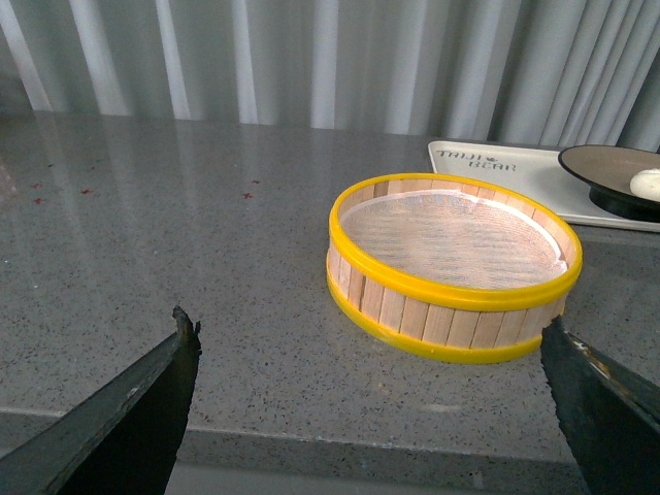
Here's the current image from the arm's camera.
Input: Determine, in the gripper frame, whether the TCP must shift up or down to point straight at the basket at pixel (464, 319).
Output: Down
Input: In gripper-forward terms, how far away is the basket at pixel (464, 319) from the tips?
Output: 5.9 inches
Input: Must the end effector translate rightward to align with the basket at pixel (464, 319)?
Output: Yes
